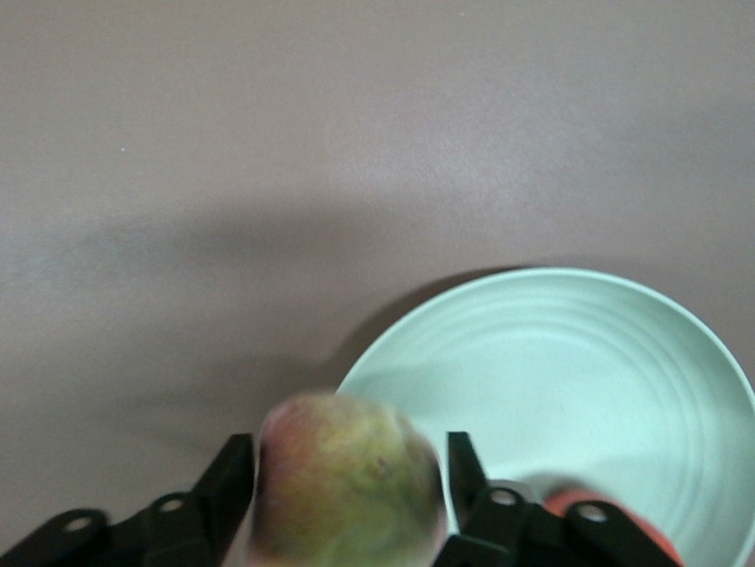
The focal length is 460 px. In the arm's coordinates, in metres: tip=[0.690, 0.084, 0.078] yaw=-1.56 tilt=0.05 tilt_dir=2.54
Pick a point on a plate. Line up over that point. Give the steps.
Plate: pixel (580, 378)
Spot straight below the gripper: (350, 451)
Offset right in the picture ~ 0.110 m
Offset up in the picture ~ 0.002 m
Picture right, in the arm's axes = (cos(yaw), sin(yaw)) = (cos(-1.56), sin(-1.56)) = (0.011, -1.000)
Picture up, in the arm's axes = (-sin(yaw), cos(yaw)) = (1.000, 0.011)
Move = offset right * picture right + offset up * picture up = 0.110 * (0.011, -1.000) + 0.002 * (1.000, 0.011) = (0.003, -0.110) m
New position = tip + move = (0.690, 0.084) + (0.003, -0.110) = (0.693, -0.026) m
Distance to move = sqrt(0.003**2 + (-0.110)**2) = 0.110 m
Lined up already (within 0.02 m)? 0.110 >= 0.02, so no
